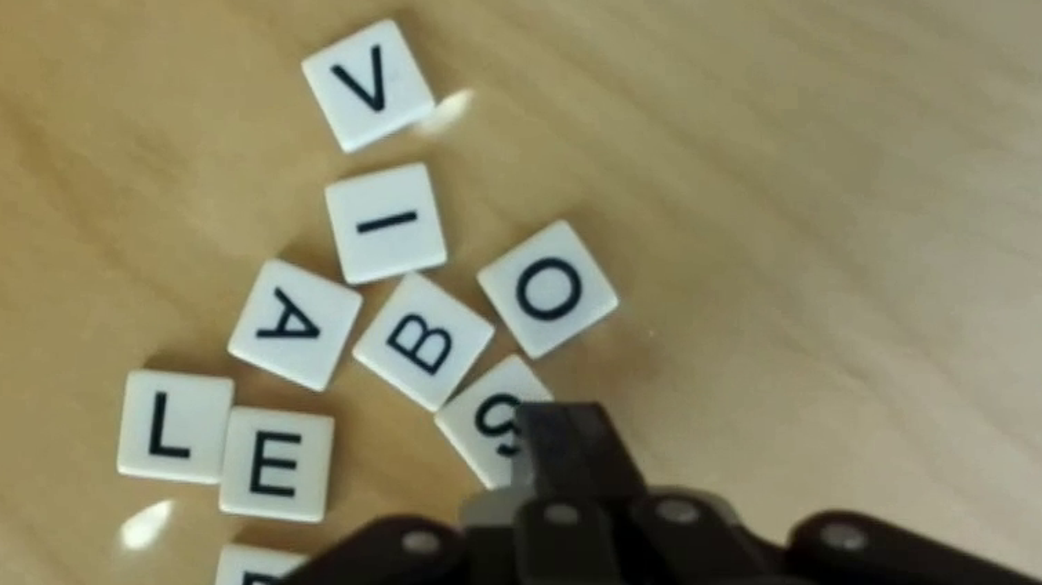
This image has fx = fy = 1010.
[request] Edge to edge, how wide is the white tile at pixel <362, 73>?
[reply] 1.9 centimeters
